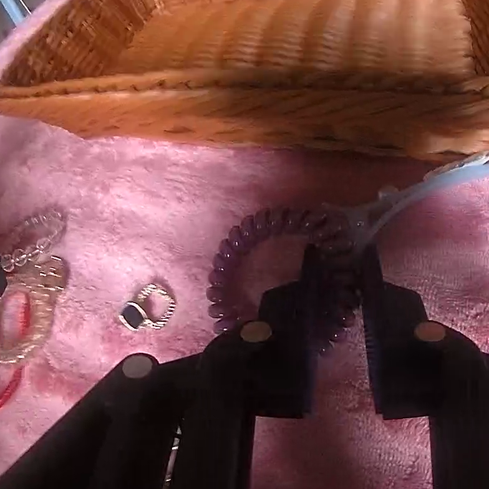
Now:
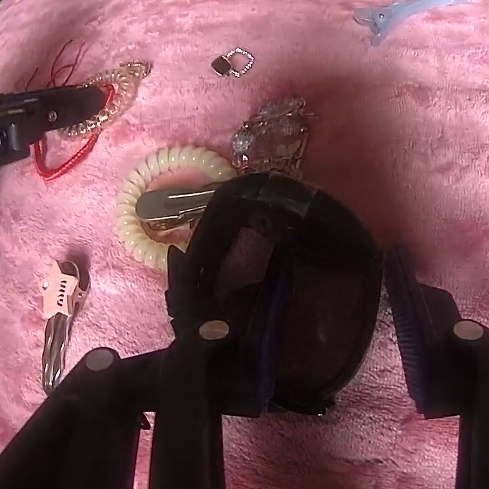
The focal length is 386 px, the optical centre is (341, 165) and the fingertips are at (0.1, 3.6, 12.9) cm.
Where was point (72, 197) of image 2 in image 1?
[11, 438]
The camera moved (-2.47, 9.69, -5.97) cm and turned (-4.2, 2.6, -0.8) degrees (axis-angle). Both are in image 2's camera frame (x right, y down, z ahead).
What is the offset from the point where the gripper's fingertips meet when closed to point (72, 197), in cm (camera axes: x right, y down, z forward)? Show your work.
In image 1: (11, 438)
Lens distortion: too large to triangulate
Depth ~ 14.9 cm
Right of the camera ~ -12.7 cm
Down from the camera ~ 1.5 cm
From the fingertips = (right, down, depth) - fingertips = (-12.7, 1.5, 14.9) - (0.1, 3.6, 12.9) = (-12.8, -2.1, 2.0) cm
Would closing now pinch that exact spot? no
